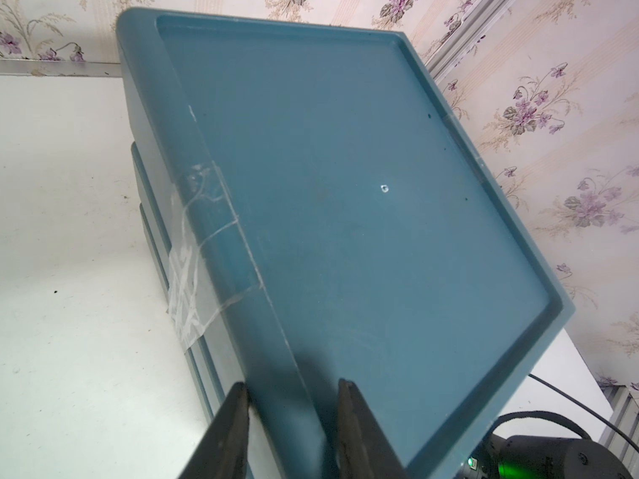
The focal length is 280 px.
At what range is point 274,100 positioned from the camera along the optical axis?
0.469 feet

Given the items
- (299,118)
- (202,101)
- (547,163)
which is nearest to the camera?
(202,101)

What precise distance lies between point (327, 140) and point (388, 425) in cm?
12.7

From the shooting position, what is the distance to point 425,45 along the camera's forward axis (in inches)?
26.19

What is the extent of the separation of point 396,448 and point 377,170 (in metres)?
0.124

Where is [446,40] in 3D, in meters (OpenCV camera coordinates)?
(0.292, -0.434, 0.679)

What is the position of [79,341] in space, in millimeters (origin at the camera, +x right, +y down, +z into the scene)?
(-214, 85, 237)

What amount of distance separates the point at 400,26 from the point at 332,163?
583mm

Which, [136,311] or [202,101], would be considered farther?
[136,311]

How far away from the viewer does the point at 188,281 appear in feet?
0.363

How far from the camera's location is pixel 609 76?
537 mm

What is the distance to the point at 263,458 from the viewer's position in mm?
89

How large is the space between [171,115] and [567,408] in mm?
701

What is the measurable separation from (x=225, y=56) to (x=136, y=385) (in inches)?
10.42

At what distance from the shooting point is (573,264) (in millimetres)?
639

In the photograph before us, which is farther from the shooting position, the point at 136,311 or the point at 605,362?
the point at 605,362

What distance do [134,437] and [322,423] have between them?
0.233m

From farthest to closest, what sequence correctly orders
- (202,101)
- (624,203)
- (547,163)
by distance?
(547,163), (624,203), (202,101)

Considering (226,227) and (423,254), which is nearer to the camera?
(226,227)

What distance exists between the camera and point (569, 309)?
0.193 m

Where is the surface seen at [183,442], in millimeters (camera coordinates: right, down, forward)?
(-123, 172, 249)

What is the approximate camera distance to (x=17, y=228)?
0.798ft

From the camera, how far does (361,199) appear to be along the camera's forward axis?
0.150 metres
